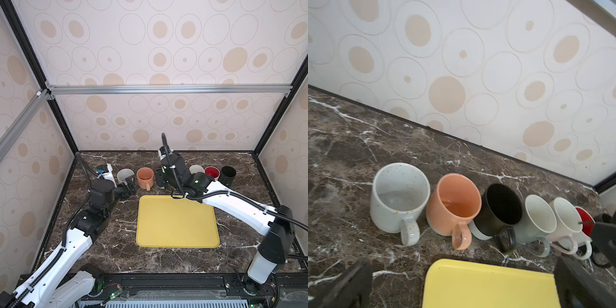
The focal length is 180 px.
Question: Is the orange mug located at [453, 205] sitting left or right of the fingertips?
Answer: Left, no doubt.

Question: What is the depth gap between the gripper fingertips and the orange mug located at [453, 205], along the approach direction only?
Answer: Still 10.8 inches.

